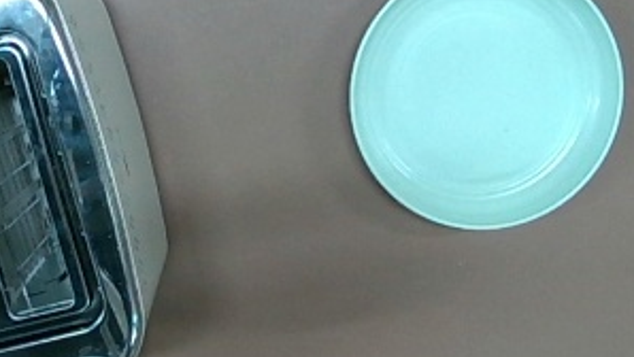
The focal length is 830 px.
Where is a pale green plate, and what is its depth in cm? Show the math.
Pixel: (486, 73)
Edges: (353, 126), (619, 60)
Size in pixels = √((619 − 353)² + (126 − 60)²) = 274 px
True size ≈ 19.9 cm
Depth = focal length × true size / size in pixels = 830 × 19.9 / 274 = 60.3 cm
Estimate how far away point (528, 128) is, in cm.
61.2
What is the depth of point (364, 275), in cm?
63.3
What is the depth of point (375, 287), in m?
0.634
